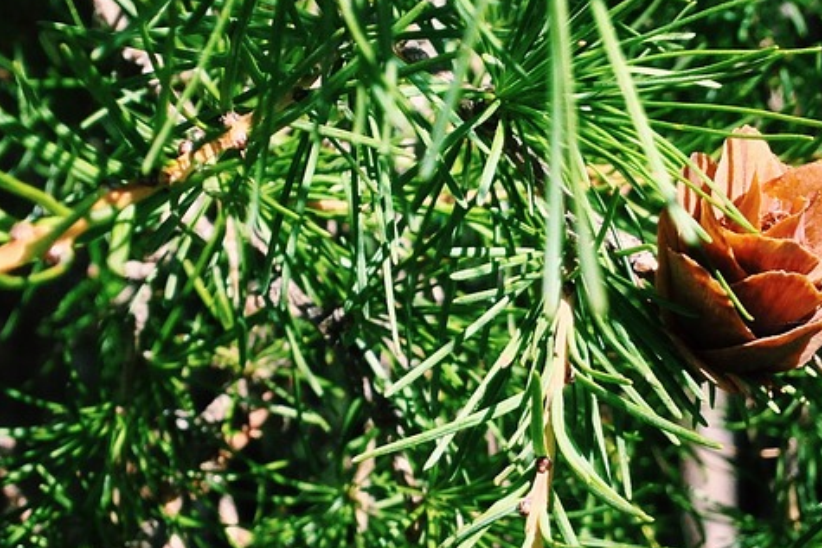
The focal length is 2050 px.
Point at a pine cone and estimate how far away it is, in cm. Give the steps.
Position in the image: (762, 260)
Opposite edges: (719, 379), (796, 168)
Apparent size = sqrt((796 - 719)^2 + (379 - 168)^2) = 225 px
Real size ≈ 2.5 cm
Depth = focal length * real size / apparent size = 2050 * 2.5 / 225 = 22.8 cm
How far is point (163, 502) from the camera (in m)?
0.310
